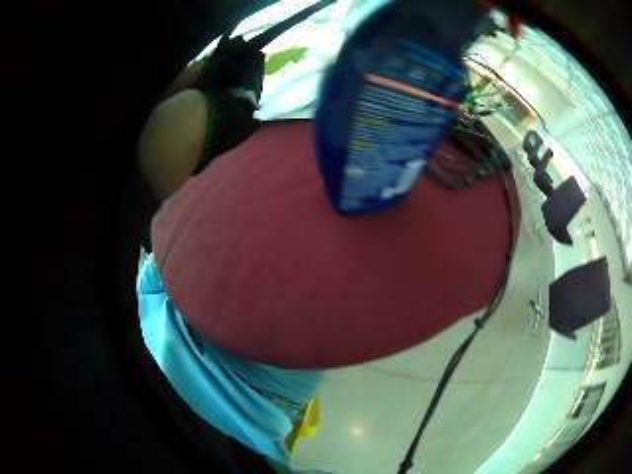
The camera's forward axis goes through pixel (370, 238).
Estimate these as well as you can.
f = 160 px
Query: From the camera's point of view, is the spot at (267, 279) or the spot at (307, 184) farther away?
Result: the spot at (307, 184)
Query: the depth at the spot at (425, 261)?
Result: about 6.0 inches
Query: Let me know whether the spot at (301, 115) is farther from the camera than 4 inches.
Result: yes
